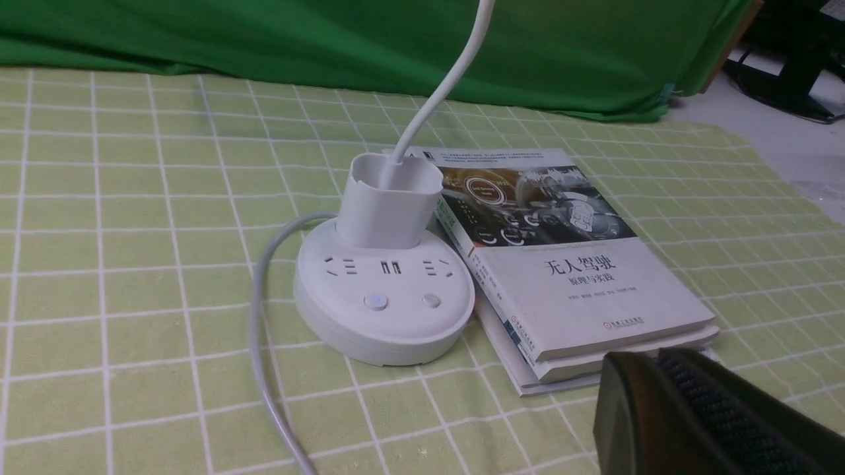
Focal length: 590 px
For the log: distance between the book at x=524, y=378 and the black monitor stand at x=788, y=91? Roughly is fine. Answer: 1050 millimetres
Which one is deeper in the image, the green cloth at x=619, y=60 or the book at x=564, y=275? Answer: the green cloth
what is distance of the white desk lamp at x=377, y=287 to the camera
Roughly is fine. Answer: 416 millimetres
